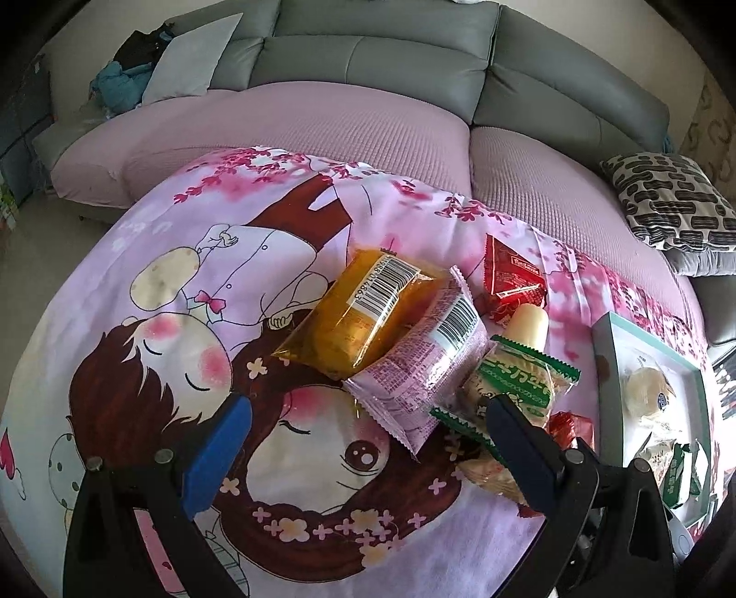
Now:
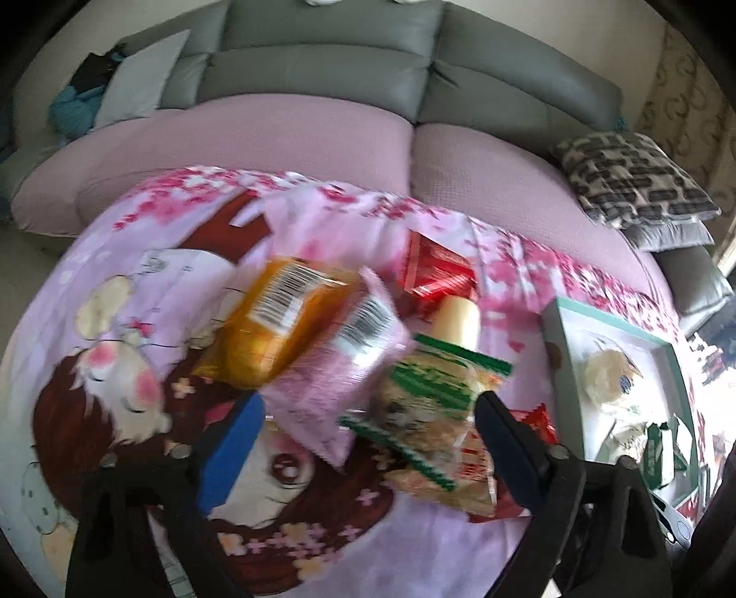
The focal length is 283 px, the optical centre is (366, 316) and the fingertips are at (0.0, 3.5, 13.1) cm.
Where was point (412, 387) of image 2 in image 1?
[498, 383]
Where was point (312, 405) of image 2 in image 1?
[406, 394]
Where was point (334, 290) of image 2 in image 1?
[422, 284]
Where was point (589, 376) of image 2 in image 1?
[630, 390]
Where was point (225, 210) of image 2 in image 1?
[299, 193]
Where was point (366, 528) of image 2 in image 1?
[432, 516]
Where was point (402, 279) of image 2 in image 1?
[484, 281]
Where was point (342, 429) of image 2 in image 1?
[430, 419]
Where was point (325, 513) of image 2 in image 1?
[397, 501]
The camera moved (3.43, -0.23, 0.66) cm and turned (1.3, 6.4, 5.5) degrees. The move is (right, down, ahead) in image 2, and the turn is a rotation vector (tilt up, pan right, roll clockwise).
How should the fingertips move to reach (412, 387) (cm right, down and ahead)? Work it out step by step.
Same point in image 1: (498, 383)
Lens distortion: too large to triangulate
Estimated depth ≈ 13.0 cm
Right of the camera = (x - centre x) * depth / focal length = (412 - 366) * 13.0 / 283 = 2.1 cm
Down from the camera = (y - centre y) * depth / focal length = (387 - 316) * 13.0 / 283 = 3.3 cm
From the fingertips = (right, down, depth) - fingertips = (2.1, 3.3, 13.0) - (0.0, 3.5, 13.1) = (2.1, -0.2, -0.1) cm
Between the fingers? maybe
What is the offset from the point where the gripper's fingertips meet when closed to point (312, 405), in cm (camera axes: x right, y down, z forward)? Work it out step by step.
Same point in image 1: (406, 394)
Lens distortion: small
Without the rotation = (406, 394) rotated by (-1.3, -6.4, -5.5) degrees = (382, 397)
Parallax in x = 382 - 312 = 70 px
Pixels from centre = 382 - 366 = 16 px
Depth = (focal length * move right - pixels from centre * move ahead) / parallax = (283 * 3.43 - 16 * 0.66) / 70 = (970.69 - 10.56) / 70 = 960.13 / 70 = 13.7 cm
Right of the camera ≈ -2.8 cm
Down from the camera ≈ 4.5 cm
From the fingertips = (right, down, depth) - fingertips = (-2.8, 4.5, 13.7) - (0.0, 3.5, 13.1) = (-2.8, 1.0, 0.6) cm
Between the fingers? maybe
